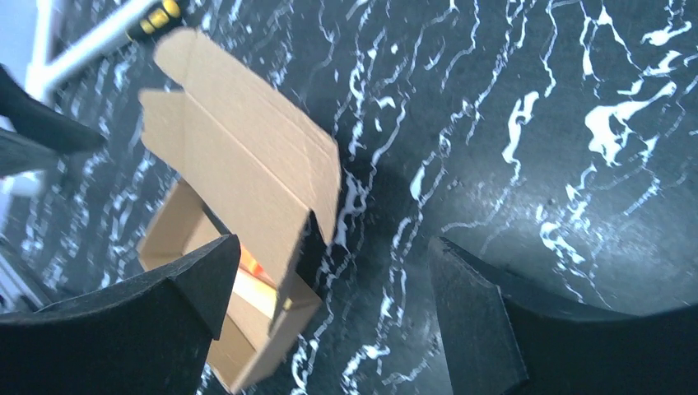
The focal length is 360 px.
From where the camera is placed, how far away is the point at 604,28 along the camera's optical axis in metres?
0.235

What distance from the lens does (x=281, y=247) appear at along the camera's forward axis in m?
0.256

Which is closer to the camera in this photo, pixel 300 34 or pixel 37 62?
pixel 300 34

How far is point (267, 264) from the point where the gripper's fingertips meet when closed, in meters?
0.145

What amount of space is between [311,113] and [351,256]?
14.3 cm

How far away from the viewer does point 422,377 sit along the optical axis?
0.267 meters

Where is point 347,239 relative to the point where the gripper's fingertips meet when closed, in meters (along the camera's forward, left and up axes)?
(0.162, -0.006, -0.015)

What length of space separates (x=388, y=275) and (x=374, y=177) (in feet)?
0.271

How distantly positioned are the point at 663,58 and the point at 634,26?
0.090ft

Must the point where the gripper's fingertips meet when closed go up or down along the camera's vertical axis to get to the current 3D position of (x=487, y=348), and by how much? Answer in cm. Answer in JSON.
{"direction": "down", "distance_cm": 1.8}

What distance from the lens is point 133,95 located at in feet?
1.647

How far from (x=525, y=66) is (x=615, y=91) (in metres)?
0.059

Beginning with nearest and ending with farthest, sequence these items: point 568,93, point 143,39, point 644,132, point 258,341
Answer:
point 644,132 → point 568,93 → point 258,341 → point 143,39

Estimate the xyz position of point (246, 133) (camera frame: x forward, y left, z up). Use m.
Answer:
(0.251, 0.073, 0.047)

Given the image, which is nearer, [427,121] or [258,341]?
[427,121]

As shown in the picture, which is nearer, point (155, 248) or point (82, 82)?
point (155, 248)

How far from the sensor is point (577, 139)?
23.5 cm

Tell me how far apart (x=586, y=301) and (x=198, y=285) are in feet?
0.754

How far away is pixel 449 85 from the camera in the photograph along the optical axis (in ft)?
0.925

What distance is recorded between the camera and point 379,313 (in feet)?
0.949

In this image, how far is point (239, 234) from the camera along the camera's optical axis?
296 millimetres

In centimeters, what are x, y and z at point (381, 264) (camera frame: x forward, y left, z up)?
(29.3, -2.6, -5.2)

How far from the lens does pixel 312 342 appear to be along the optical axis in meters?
0.317

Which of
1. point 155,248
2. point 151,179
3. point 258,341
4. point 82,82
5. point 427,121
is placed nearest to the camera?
point 427,121

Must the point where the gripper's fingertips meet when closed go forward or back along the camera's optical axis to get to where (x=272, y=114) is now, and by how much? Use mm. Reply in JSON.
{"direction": "forward", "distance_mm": 81}

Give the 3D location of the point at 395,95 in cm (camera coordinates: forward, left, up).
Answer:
(30.4, -3.9, 9.0)

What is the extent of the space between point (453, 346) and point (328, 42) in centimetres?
31.1
